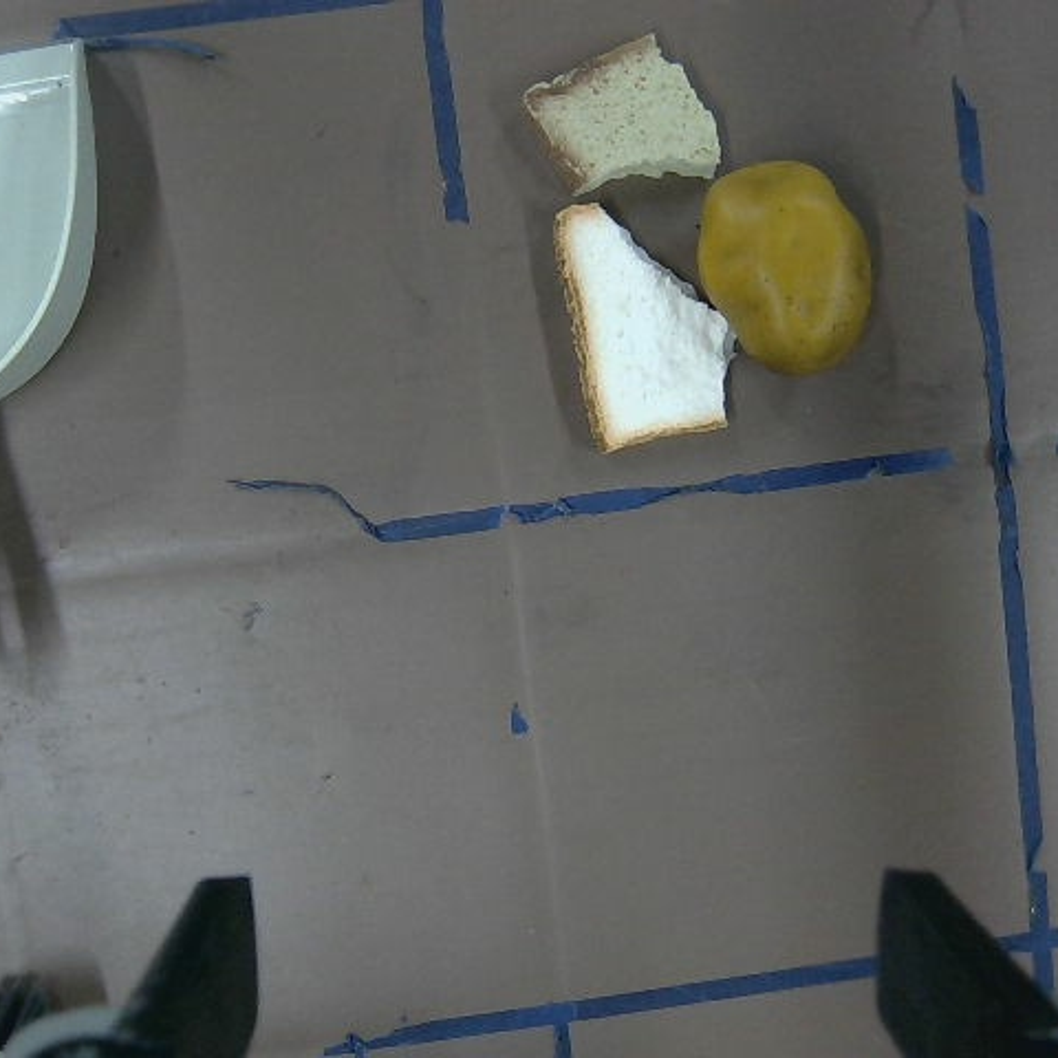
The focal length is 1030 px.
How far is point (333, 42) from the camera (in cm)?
45.3
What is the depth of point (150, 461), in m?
0.46
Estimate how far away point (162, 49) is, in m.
0.45
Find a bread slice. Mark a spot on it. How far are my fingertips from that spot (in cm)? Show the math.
Where the fingertips would meet: pixel (562, 898), depth ≈ 16.0 cm
Bread slice: pixel (651, 347), depth ≈ 45.4 cm
Ahead = object depth − fingertip depth = 45.4 − 16.0 = 29.4 cm
Right of the fingertips ≈ 6.1 cm
Down from the fingertips ≈ -13.8 cm
Straight-line distance = √(ahead² + right² + down²) = √(29.4² + 6.1² + (-13.8)²) = 33.0 cm
